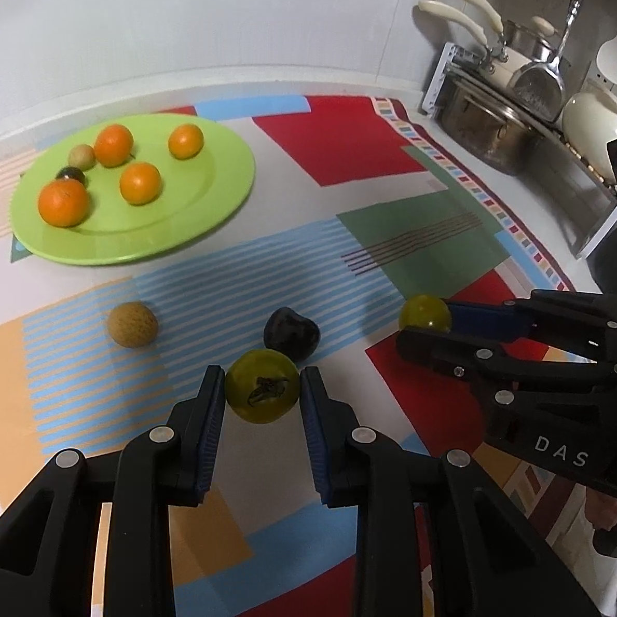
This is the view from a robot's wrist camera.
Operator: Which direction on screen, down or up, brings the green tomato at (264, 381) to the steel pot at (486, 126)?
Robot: Up
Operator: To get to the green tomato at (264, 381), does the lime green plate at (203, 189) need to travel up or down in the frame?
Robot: Down
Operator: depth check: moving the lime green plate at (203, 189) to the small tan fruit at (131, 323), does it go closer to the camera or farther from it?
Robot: Closer
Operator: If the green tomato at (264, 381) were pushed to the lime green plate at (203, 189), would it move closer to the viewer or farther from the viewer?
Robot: Farther
